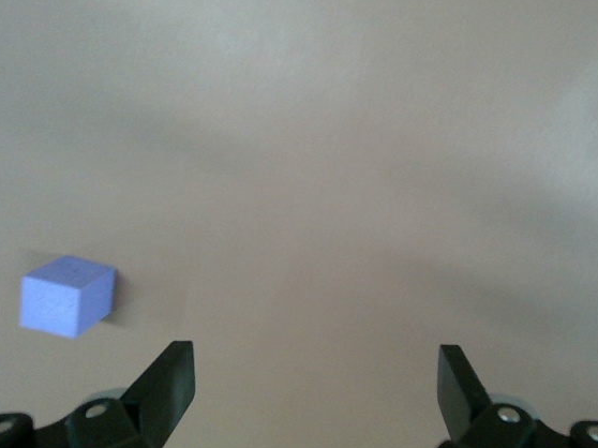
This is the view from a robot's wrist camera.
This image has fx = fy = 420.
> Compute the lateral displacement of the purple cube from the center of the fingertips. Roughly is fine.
27 centimetres to the left
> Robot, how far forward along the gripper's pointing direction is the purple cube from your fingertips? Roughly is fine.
About 26 centimetres
